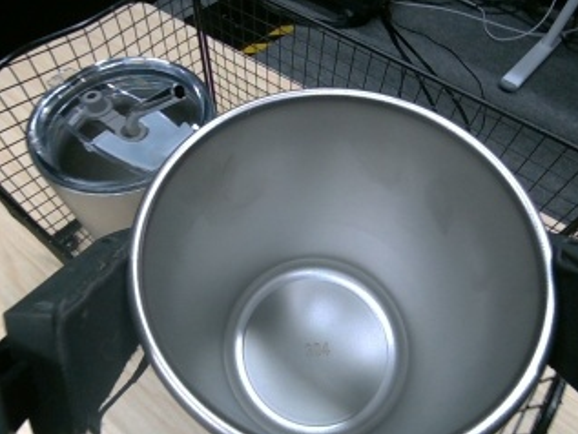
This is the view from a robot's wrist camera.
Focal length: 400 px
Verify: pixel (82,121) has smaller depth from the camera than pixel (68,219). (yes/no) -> yes
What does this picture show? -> Seen from a gripper's camera, an open metal cup is held up close, with a lidded cup, black wire mesh and a light wood surface behind it.
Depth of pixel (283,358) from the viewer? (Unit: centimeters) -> 11.4 cm
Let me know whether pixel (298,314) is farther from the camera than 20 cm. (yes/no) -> no
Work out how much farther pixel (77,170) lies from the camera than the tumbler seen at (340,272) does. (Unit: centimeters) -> 5.0 cm
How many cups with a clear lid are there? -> There is one cup with a clear lid.
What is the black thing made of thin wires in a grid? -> It is a wire mesh basket.
